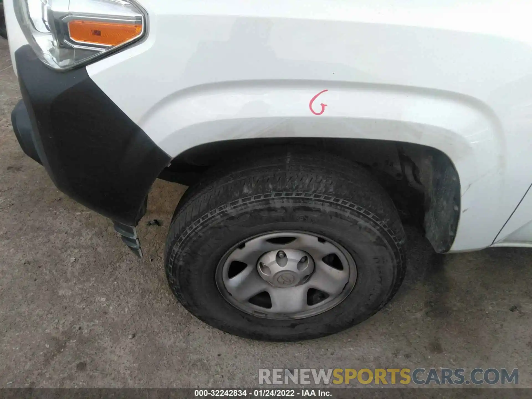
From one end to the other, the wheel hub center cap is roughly 0.18 m.
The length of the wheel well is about 0.93 m.
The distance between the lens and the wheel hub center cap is 1.66 m.
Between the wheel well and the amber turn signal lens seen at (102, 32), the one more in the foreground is the amber turn signal lens.
